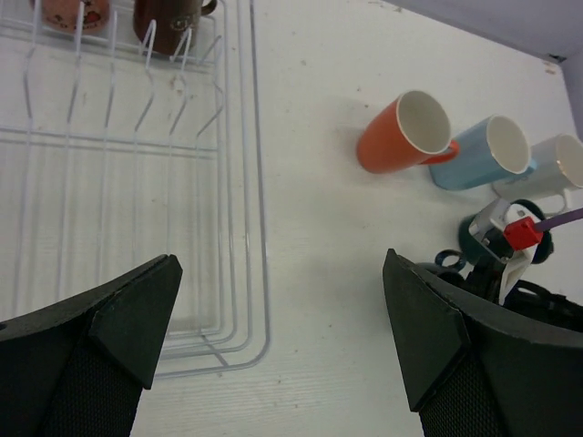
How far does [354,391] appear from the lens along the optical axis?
0.40m

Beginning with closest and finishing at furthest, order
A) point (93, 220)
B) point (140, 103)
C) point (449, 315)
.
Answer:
1. point (449, 315)
2. point (93, 220)
3. point (140, 103)

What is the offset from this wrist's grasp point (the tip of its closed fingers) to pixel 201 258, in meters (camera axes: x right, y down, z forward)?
(-0.092, 0.014, 0.223)

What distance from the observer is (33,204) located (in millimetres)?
323

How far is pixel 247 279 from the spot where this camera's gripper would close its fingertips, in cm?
24.3

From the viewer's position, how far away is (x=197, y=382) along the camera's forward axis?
342 millimetres

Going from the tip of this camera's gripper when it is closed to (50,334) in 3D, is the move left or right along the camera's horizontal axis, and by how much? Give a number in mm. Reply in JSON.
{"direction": "left", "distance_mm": 46}

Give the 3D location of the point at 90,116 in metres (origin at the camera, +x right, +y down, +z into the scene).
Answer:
(-0.211, -0.107, 0.360)

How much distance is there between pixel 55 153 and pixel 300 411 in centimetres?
35.9

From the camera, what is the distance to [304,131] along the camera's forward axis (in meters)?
0.46

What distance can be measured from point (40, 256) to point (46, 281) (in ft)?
0.08

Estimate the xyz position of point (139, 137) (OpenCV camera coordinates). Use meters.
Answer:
(-0.167, -0.090, 0.375)

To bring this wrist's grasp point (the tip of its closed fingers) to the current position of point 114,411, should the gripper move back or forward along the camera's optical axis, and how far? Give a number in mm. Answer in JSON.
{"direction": "back", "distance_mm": 49}

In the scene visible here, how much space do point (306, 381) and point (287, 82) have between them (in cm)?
36.8

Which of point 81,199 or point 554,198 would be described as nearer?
point 81,199

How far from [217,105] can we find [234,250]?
17.5 centimetres

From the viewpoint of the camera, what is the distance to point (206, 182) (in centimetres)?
39.2

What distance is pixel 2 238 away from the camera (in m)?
0.31

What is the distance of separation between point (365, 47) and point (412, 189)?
23.0 cm

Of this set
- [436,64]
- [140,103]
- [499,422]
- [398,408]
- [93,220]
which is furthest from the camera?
[436,64]

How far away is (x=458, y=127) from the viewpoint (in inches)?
22.99

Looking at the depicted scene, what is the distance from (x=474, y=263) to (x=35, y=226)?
536mm

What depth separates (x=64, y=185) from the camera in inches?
13.17

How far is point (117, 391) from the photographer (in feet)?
0.33

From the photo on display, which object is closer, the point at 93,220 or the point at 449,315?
the point at 449,315

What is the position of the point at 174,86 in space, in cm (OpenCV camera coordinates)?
(-14.0, -15.4, 40.3)

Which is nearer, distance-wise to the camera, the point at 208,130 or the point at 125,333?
the point at 125,333
